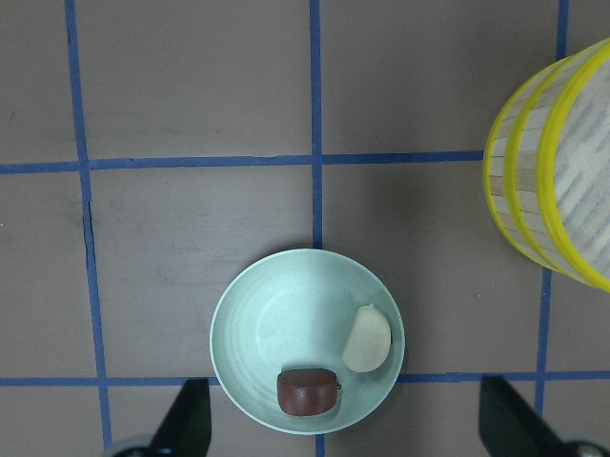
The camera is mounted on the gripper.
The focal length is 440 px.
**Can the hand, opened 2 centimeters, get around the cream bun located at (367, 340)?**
no

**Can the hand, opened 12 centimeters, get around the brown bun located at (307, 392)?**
yes

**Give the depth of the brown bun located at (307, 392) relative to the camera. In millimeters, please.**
approximately 439 millimeters

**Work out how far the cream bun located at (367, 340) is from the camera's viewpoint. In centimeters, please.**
approximately 43.4 centimeters

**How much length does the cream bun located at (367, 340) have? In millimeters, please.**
approximately 64 millimeters

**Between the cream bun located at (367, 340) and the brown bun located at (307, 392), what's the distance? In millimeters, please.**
approximately 80 millimeters

